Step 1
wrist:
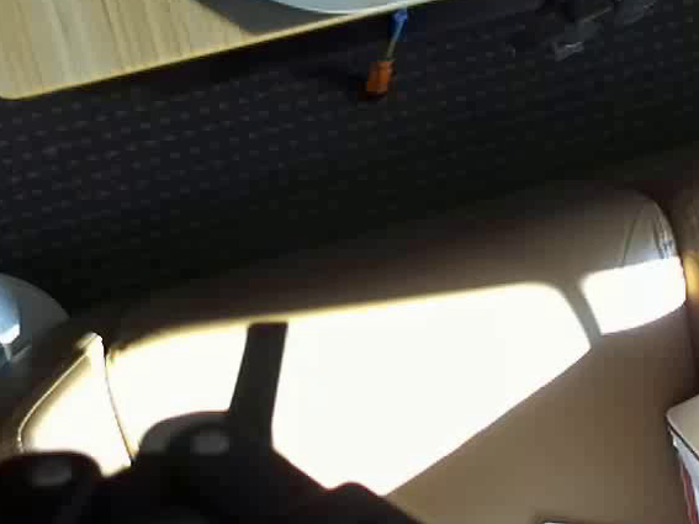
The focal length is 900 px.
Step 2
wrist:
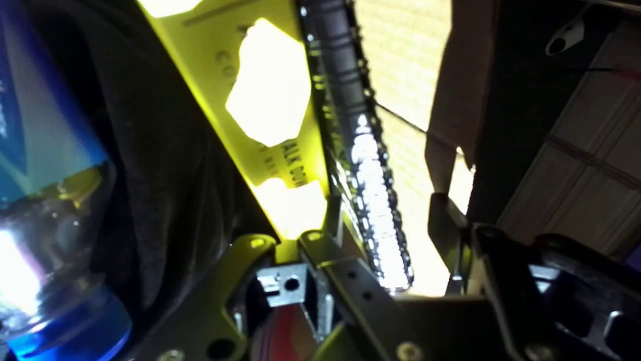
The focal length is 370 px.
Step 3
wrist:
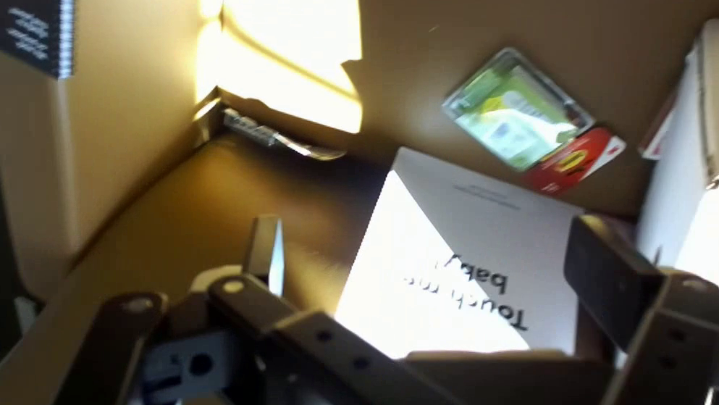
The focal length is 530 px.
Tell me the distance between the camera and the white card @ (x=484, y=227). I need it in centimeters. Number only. 61.1
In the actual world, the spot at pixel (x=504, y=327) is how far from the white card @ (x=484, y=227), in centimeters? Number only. 11.9
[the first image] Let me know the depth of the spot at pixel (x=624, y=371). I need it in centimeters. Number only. 90.9
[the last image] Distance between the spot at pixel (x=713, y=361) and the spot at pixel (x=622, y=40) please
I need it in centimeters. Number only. 52.3
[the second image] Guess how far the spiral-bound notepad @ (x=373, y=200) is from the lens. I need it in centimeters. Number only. 17.0
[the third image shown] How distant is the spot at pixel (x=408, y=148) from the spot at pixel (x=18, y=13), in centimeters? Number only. 43.9
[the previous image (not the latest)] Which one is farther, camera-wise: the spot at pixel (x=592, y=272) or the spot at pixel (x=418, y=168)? spot at pixel (x=418, y=168)
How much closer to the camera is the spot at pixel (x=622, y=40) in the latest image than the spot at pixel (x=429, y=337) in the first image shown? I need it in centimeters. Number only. 34.7
